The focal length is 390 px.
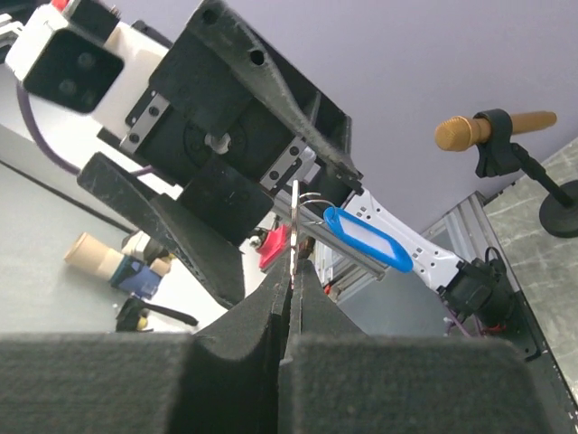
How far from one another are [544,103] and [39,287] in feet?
9.505

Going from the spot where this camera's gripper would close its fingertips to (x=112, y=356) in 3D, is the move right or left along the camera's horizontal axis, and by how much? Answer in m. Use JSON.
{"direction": "left", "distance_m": 0.017}

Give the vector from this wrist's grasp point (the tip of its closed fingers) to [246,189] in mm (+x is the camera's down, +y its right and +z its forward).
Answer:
(-35, -29, 94)

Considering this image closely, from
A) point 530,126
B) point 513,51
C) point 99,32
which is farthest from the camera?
point 513,51

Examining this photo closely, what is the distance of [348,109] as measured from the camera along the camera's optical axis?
2.545 feet

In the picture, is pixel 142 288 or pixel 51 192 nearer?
pixel 142 288

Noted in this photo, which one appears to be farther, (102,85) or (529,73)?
(529,73)

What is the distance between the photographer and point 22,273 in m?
2.597

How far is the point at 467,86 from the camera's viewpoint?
0.714 m

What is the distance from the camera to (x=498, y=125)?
21.34 inches

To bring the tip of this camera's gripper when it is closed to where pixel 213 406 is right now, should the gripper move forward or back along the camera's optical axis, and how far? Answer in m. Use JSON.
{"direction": "back", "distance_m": 0.107}

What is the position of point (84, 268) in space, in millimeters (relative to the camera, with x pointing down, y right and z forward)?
(352, -1408, 2773)

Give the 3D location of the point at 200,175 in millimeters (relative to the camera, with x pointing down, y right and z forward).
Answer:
(-25, -53, 240)

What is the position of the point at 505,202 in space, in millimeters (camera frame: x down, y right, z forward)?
(-30, 444, 776)

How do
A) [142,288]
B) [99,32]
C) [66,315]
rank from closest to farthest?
[99,32] < [66,315] < [142,288]

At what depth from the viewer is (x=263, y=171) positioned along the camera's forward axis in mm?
249

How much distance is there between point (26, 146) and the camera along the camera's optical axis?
292.5 cm

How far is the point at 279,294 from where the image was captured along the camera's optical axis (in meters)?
0.104

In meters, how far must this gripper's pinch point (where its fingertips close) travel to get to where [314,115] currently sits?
0.090

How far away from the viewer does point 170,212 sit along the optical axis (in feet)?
0.718

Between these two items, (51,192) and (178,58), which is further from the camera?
(51,192)

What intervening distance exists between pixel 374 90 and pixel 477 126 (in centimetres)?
26.2

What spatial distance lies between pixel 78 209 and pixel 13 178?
480 millimetres

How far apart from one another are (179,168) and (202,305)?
2.875m

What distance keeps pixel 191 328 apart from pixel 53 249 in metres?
1.111

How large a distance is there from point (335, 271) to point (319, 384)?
3.885ft

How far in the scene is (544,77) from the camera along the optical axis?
0.685 m
